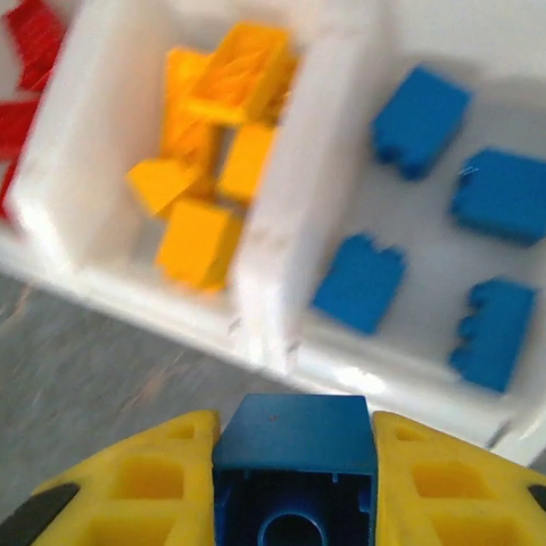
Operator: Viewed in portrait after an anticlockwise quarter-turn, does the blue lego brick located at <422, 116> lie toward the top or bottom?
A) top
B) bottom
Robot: A
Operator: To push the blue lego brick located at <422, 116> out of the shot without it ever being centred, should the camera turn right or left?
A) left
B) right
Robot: A
